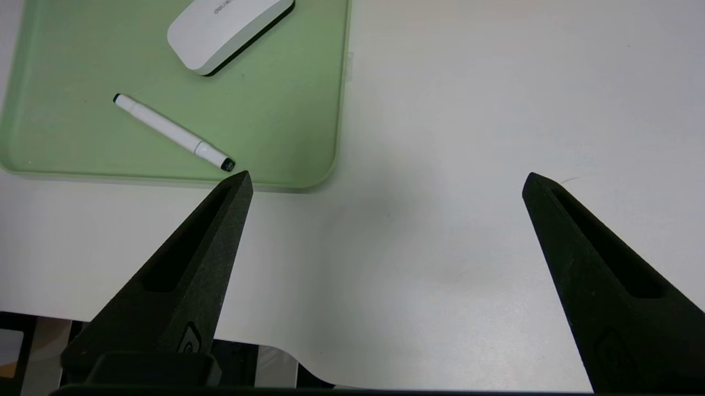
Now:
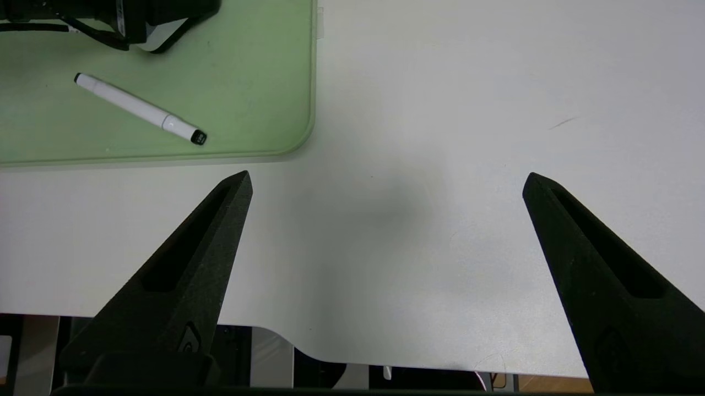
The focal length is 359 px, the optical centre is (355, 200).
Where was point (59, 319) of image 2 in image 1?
[71, 323]
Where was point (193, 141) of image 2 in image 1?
[222, 168]
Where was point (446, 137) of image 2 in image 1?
[460, 185]
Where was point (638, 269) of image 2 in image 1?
on the gripper
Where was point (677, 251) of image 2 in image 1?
hidden
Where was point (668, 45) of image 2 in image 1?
[665, 120]
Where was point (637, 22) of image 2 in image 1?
[638, 96]
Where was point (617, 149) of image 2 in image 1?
[614, 210]
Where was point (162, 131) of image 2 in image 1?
[194, 156]
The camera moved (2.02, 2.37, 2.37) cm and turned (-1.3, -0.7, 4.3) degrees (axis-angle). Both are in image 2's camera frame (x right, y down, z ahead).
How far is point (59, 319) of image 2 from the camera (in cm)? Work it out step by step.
Match in image 1: (71, 323)
Lens distortion: small
Without the rotation = (71, 323) rotated by (1.3, 0.7, -4.3) degrees = (90, 333)
Disparity in x = 90 - 59 = 31 px
Pixels from centre = 90 - 355 = -265 px
Depth = (focal length * move right - pixels from centre * move ahead) / disparity = (359 * 2.02 - (-265) * 2.37) / 31 = (725.18 - (-628.05)) / 31 = 1353.23 / 31 = 43.7 cm
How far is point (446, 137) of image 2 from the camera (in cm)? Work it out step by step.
Match in image 1: (460, 185)
Lens distortion: small
Without the rotation = (460, 185) rotated by (1.3, 0.7, -4.3) degrees = (463, 169)
Disparity in y = 169 - 137 = 32 px
Pixels from centre = 169 - 200 = -31 px
Depth = (focal length * move down - pixels from centre * move ahead) / disparity = (359 * 2.37 - (-31) * 2.37) / 32 = (850.83 - (-73.47)) / 32 = 924.3 / 32 = 28.9 cm
